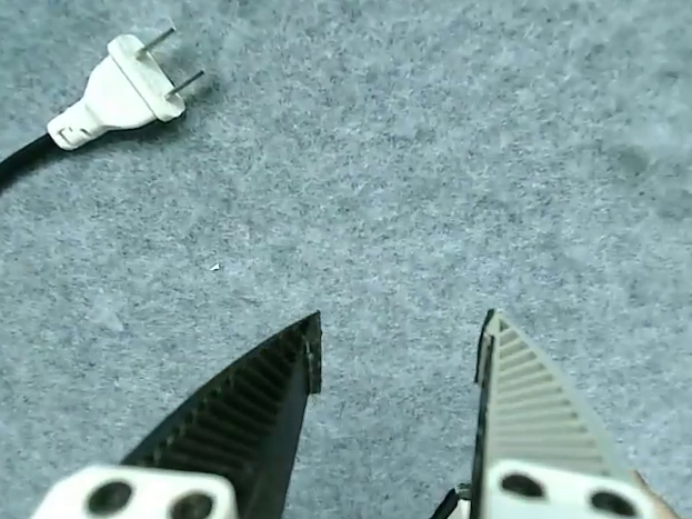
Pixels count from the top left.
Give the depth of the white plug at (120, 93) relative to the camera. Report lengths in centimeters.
13.8 cm
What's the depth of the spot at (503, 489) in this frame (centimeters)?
7.4 cm
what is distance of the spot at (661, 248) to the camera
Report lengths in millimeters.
166 mm
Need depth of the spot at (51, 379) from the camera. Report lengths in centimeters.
19.5 cm
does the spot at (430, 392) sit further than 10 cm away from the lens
Yes
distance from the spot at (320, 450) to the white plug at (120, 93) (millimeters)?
150 mm
